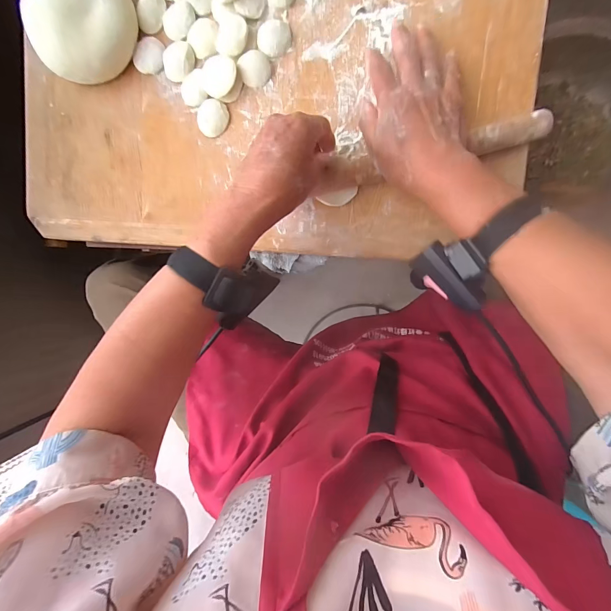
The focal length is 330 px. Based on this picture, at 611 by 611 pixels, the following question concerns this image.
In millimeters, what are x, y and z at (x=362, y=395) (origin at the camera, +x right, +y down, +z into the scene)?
(65, 102, 372)

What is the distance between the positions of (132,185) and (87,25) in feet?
0.533

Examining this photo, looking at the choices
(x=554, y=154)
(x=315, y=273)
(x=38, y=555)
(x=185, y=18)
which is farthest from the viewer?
(x=315, y=273)

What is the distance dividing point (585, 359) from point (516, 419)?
16.9 centimetres

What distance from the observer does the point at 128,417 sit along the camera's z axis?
0.230 metres

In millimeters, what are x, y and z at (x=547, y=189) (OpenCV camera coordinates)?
(431, -207, 579)

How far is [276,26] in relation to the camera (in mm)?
359

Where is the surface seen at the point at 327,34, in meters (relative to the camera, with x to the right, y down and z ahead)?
(0.025, -0.302, 0.361)

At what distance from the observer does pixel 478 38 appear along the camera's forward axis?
13.30 inches

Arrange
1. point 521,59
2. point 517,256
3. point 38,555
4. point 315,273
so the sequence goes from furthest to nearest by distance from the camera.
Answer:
point 315,273, point 521,59, point 517,256, point 38,555

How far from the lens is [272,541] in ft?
0.603

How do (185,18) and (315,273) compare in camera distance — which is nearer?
(185,18)

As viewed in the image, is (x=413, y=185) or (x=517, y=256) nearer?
(x=517, y=256)

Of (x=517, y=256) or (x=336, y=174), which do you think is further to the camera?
(x=336, y=174)

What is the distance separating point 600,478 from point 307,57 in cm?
44.4

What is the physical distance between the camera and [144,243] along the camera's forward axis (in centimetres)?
41.1

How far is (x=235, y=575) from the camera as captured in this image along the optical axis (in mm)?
169

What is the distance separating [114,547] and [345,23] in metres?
0.501

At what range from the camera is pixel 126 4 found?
371 mm

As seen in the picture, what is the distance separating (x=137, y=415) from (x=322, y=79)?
385 mm

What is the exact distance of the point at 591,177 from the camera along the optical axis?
0.555 m

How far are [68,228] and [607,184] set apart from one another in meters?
0.845

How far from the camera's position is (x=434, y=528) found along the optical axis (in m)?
0.172
